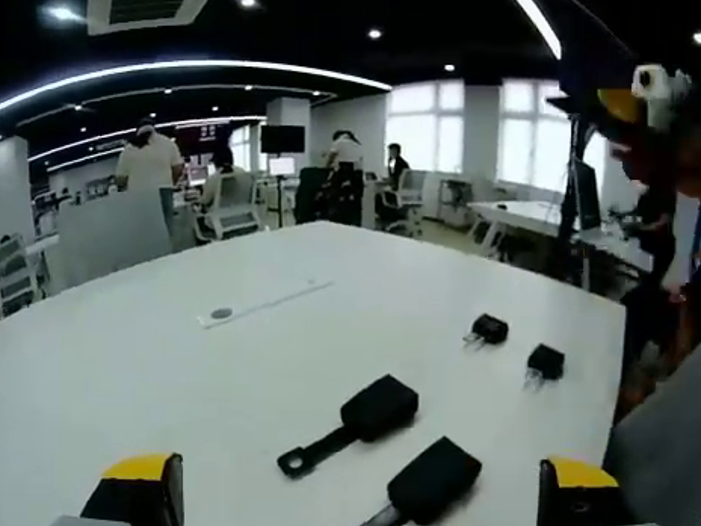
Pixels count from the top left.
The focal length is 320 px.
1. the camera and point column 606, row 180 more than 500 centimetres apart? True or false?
false
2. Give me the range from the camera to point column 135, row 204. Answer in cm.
Approximately 104.0 centimetres.
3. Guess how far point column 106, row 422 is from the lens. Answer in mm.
262 millimetres from the camera.
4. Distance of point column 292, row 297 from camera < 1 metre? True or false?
true
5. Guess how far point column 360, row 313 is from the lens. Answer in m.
The depth is 0.522 metres.
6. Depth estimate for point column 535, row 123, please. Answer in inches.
Depth: 131.7 inches.
